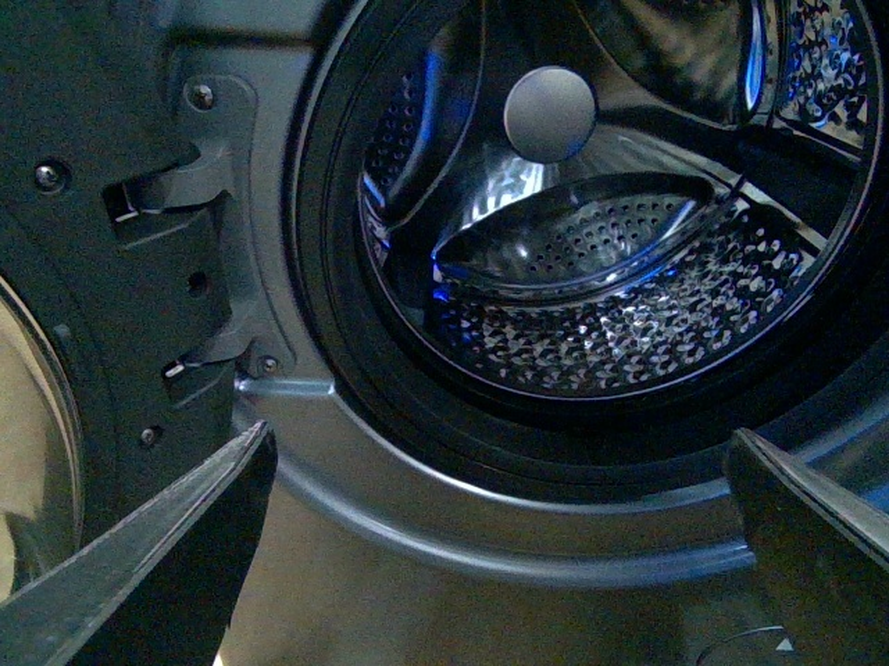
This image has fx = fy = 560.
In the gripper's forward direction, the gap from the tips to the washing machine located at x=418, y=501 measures 21.1 centimetres.
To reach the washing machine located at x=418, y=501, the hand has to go left.
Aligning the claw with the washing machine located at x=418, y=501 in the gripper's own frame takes 2.8 centimetres left and 23.5 centimetres down.
